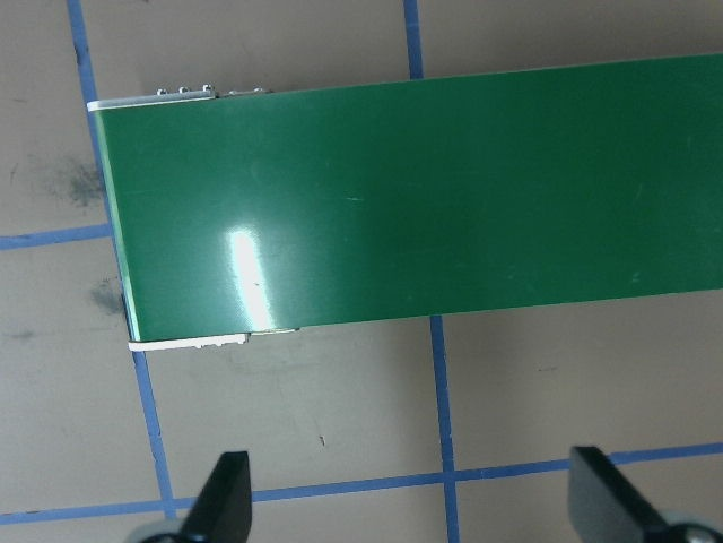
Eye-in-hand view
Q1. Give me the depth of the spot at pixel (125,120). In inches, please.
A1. 12.7

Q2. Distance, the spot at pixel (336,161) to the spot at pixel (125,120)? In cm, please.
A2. 13.2

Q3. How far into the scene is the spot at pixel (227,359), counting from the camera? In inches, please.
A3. 16.6

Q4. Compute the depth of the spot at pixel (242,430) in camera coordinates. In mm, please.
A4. 432

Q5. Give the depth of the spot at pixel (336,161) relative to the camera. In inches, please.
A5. 13.0

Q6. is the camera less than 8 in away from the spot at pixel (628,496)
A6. Yes

